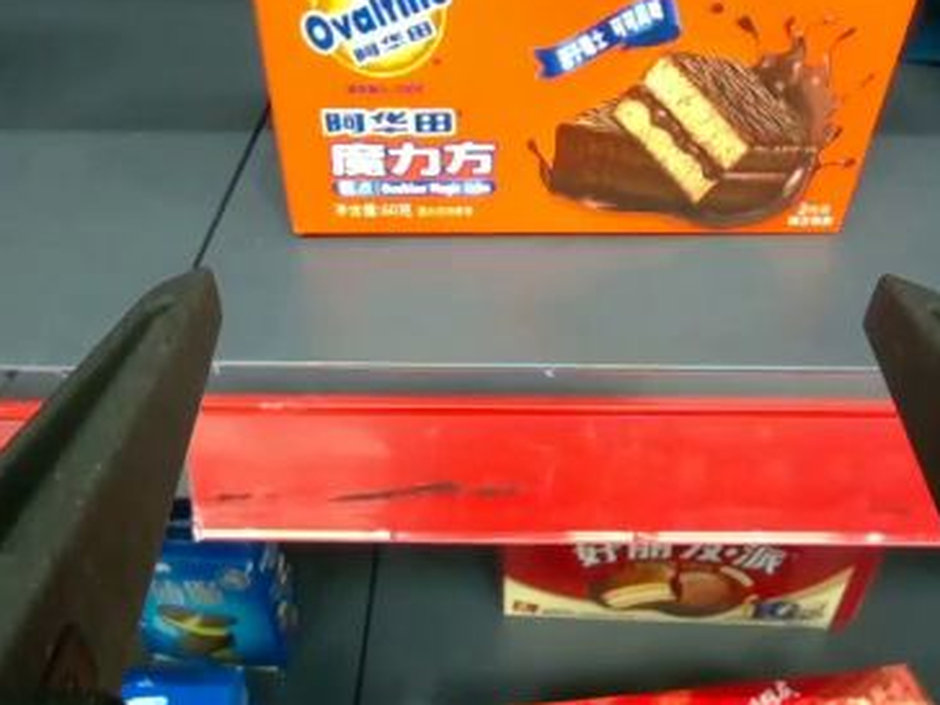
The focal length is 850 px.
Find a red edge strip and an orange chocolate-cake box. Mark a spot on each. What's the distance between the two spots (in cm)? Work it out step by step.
Red edge strip: at (520, 468), depth ≈ 23.1 cm
Orange chocolate-cake box: at (587, 52), depth ≈ 24.4 cm
Difference in the image plane ≈ 12.0 cm
Depth difference = 24.4 − 23.1 = 1.3 cm
Distance = √(difference in the image plane² + depth difference²) = √(12.0² + 1.3²) = 12.1 cm
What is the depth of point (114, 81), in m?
0.360
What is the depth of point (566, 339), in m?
0.236
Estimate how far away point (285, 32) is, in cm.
23.8
